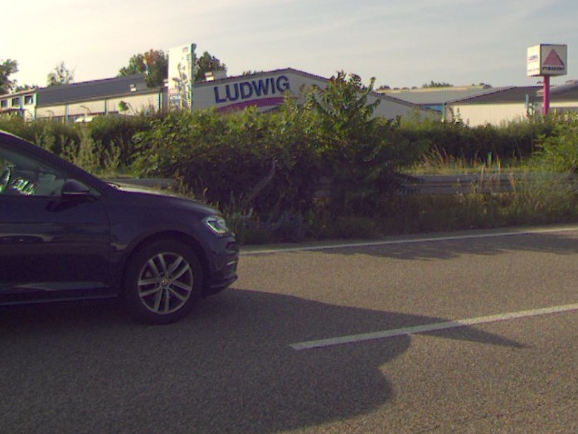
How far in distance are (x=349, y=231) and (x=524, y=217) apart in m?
3.27

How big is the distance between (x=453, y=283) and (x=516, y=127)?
38.6 m

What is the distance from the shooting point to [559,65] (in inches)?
2256

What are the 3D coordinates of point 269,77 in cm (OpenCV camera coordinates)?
(-145, -991, 5975)

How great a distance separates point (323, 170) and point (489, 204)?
2784 mm

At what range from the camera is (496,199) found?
12761mm

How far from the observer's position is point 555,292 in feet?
23.9

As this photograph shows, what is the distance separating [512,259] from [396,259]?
49.2 inches

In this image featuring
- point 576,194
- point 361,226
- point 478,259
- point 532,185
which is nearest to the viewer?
point 478,259

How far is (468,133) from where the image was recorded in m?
42.9

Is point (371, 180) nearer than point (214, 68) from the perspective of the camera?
Yes

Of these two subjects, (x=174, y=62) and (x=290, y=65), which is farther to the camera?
(x=290, y=65)

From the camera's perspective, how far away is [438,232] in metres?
10.6

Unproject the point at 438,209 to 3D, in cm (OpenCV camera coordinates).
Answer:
(215, -12, 1188)

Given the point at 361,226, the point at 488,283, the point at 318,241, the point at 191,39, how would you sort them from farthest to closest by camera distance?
1. the point at 191,39
2. the point at 361,226
3. the point at 318,241
4. the point at 488,283

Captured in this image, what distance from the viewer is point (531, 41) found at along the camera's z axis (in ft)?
189

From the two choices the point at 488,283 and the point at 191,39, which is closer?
the point at 488,283

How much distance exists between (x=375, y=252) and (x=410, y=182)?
2760 millimetres

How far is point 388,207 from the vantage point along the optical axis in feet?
40.0

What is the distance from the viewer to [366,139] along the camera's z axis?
1168 cm

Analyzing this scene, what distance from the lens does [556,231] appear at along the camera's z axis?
37.1ft

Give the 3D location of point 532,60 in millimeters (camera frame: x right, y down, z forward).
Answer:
(17322, -10698, 57449)

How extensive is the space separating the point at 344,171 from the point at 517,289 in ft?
15.1
